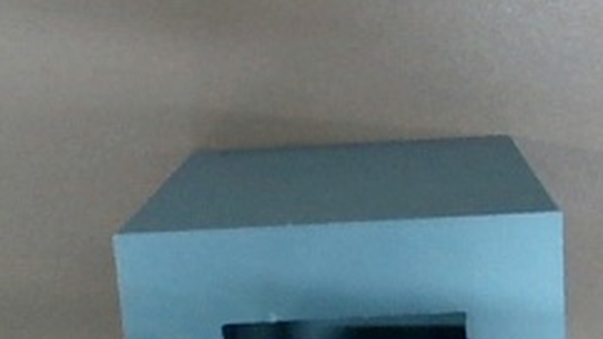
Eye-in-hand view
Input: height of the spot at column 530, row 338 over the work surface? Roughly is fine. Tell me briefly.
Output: Its height is 79mm.
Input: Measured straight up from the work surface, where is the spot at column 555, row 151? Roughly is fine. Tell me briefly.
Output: It's 0mm up.
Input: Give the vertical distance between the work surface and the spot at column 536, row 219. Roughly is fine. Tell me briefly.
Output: Its height is 80mm.
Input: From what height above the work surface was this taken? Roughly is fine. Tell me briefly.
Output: The camera is at 263mm.
